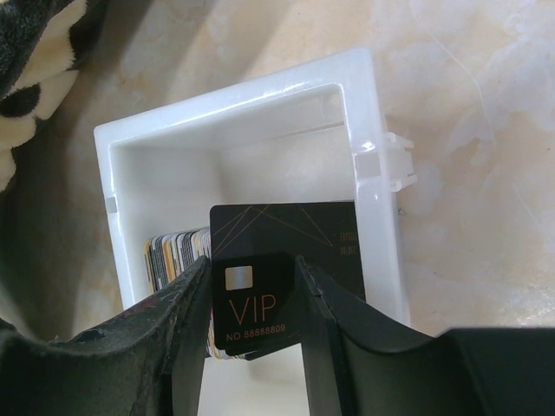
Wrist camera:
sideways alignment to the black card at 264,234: right 0.3 centimetres
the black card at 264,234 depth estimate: 14.2 centimetres
